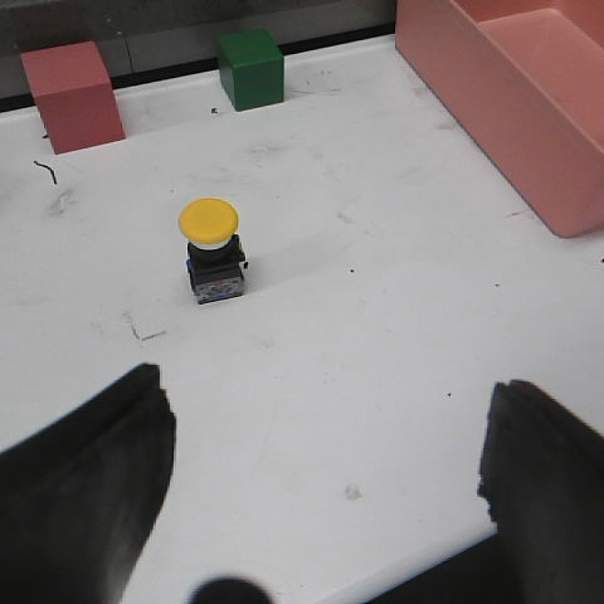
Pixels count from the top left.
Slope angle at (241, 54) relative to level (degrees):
3
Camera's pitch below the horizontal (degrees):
55
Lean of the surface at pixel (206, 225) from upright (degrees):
82
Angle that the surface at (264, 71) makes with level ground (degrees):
90
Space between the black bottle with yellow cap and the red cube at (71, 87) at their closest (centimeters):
16.1
